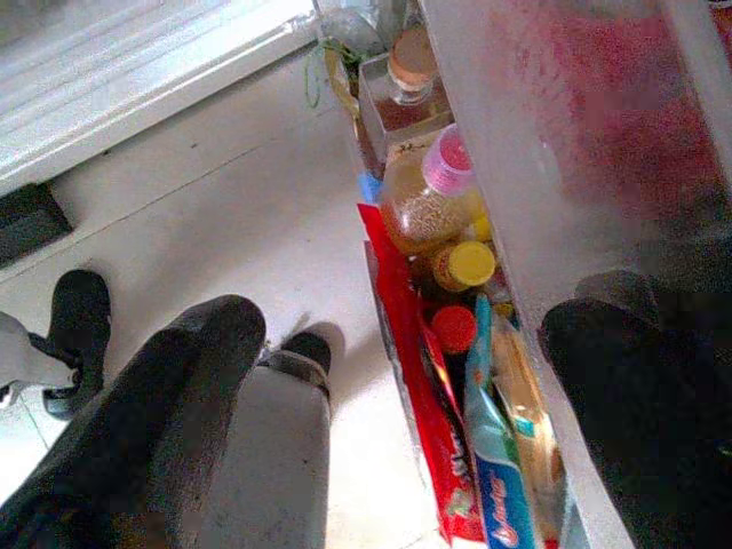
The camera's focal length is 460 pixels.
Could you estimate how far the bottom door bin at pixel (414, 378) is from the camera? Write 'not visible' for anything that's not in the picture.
Around 13.9in.
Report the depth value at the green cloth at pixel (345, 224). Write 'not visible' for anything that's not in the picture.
not visible
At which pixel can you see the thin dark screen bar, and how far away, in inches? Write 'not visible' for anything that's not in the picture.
not visible
